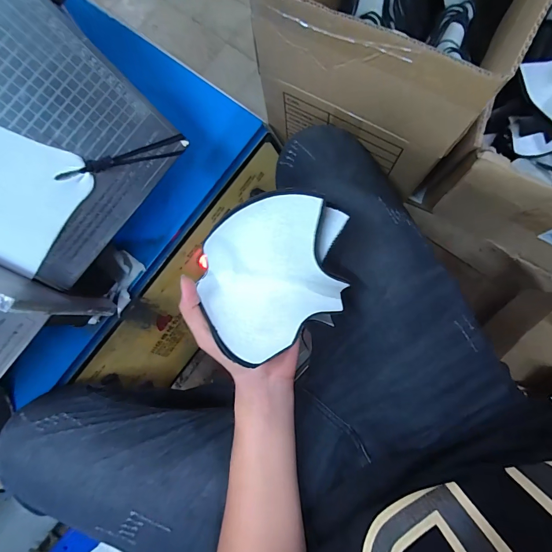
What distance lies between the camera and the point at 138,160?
38.2cm

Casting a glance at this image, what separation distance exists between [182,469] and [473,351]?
35.8 cm

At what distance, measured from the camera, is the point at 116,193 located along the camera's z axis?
39.0 centimetres

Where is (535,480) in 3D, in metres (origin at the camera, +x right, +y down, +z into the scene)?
(0.177, 0.140, 0.232)

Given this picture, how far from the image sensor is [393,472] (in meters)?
0.313

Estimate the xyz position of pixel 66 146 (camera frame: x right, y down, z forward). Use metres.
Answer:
(-0.215, -0.133, 0.349)

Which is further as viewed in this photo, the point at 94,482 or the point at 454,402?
the point at 94,482

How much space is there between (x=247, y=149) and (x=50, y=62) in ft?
0.958

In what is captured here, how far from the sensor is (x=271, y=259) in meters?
0.350

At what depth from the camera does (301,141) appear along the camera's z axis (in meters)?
0.491

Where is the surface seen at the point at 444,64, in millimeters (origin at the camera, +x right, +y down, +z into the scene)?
(165, -206, 332)

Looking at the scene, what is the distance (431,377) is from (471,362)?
0.158ft

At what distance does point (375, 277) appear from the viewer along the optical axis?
0.414 m

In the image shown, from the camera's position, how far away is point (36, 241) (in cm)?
36.8

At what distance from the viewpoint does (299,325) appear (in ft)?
1.082

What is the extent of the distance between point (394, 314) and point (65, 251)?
0.380m

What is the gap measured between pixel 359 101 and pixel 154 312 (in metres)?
0.462

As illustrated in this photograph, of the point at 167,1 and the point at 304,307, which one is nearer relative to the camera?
the point at 304,307

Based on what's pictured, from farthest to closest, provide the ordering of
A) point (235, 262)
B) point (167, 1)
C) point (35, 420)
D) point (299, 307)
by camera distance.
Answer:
point (167, 1)
point (35, 420)
point (235, 262)
point (299, 307)

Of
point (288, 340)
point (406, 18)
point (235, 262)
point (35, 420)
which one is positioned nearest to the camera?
point (288, 340)

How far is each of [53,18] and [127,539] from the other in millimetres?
533

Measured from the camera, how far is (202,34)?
179.9 centimetres

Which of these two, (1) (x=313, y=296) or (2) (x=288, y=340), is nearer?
(2) (x=288, y=340)
